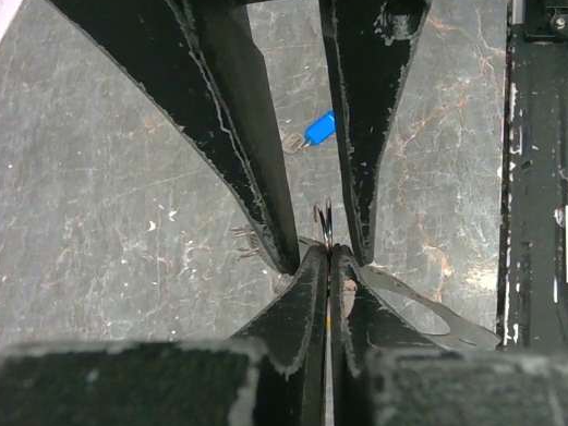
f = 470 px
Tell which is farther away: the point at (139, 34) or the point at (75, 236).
the point at (75, 236)
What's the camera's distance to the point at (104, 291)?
50.5 cm
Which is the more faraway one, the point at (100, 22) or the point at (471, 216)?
the point at (471, 216)
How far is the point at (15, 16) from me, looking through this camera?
74.1 cm
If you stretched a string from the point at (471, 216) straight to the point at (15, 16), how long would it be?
72.3 cm
